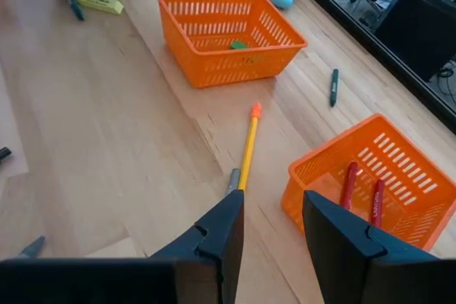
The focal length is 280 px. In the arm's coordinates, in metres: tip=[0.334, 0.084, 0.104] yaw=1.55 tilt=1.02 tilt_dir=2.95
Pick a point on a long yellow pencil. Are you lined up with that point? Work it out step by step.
Long yellow pencil: pixel (257, 109)
Where the gripper would land if lowered vertically: (220, 274)
Error right in the image ≈ 0.027 m
Error up in the image ≈ 0.176 m
Image right, in the arm's axes = (cos(yaw), sin(yaw)) = (cos(1.55), sin(1.55)) = (0.021, 1.000)
Image up, in the arm's axes = (-sin(yaw), cos(yaw)) = (-1.000, 0.021)
Move = error right · image right + error up · image up = 0.027 · (0.021, 1.000) + 0.176 · (-1.000, 0.021) = (-0.175, 0.031) m
New position = tip + move = (0.334, 0.084) + (-0.175, 0.031) = (0.159, 0.115) m
Length of the move = √((-0.175)² + 0.031²) = 0.178 m
Lined up (within 0.02 m)? 0.178 ≥ 0.02, so no
